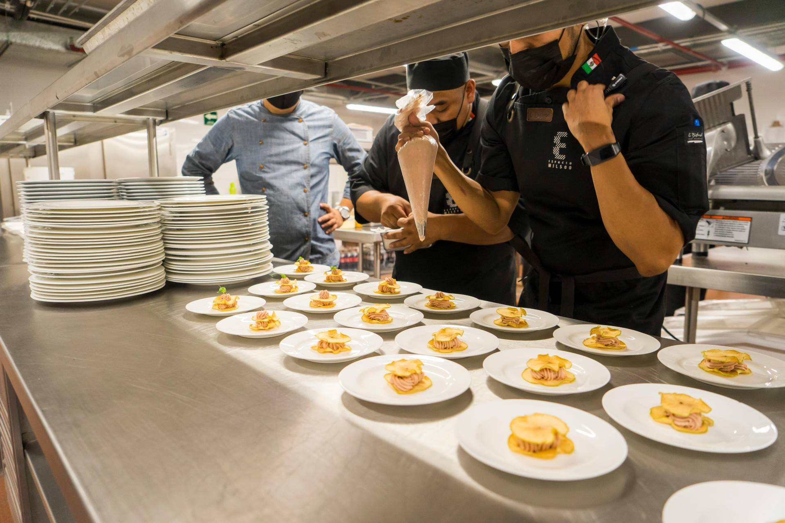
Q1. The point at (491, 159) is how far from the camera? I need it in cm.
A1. 194.7 cm

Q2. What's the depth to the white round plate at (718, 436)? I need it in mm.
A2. 932 mm

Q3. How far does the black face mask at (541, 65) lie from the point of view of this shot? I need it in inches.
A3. 62.4 in

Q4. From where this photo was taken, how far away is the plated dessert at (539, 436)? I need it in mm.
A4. 875 mm

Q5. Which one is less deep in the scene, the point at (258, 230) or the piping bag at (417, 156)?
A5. The piping bag at (417, 156)

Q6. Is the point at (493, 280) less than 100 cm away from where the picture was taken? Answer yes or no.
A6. No

